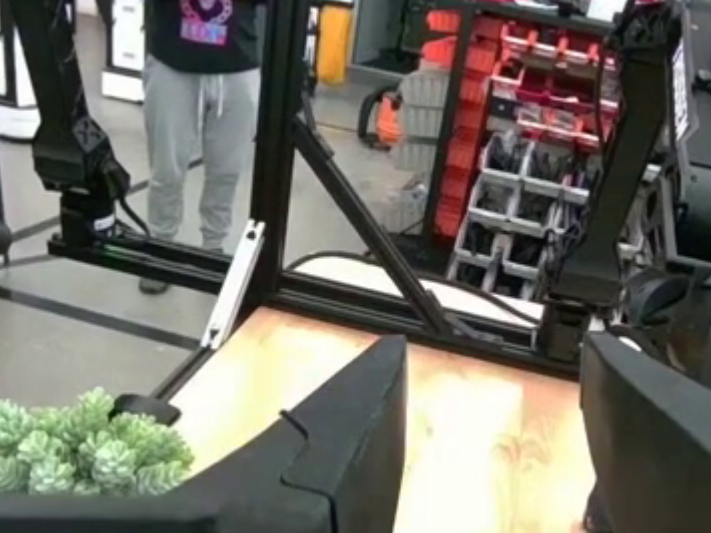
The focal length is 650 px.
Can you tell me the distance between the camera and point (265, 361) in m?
0.688

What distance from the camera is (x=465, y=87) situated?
2.446 meters

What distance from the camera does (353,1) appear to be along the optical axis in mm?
4630

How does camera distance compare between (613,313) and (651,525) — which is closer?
(651,525)

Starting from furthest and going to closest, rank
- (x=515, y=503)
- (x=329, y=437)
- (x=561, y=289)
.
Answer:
(x=561, y=289) > (x=515, y=503) > (x=329, y=437)

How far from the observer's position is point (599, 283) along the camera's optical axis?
65.8cm

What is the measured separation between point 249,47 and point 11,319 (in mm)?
1192

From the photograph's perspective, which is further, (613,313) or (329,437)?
(613,313)

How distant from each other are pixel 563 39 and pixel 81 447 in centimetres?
205.4

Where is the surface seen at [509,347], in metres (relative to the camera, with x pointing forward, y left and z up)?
(0.733, -0.179, -0.093)

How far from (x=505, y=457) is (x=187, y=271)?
1.450 feet

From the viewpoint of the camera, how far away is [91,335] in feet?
7.307

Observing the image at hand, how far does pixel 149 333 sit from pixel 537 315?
5.644ft

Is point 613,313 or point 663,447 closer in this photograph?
point 663,447

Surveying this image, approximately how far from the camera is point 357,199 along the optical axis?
72.7 centimetres

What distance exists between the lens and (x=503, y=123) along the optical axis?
2.356 m

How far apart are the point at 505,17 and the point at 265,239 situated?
1.862m

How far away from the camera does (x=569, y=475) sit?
574 mm

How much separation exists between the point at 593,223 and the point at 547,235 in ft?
6.096

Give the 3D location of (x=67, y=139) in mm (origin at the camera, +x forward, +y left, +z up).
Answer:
(742, 312, 140)

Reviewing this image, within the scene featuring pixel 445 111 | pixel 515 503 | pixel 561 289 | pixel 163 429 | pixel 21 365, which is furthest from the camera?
pixel 445 111

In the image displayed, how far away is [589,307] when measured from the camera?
2.269 ft

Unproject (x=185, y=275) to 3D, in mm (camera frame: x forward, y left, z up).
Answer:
(809, 202, -10)
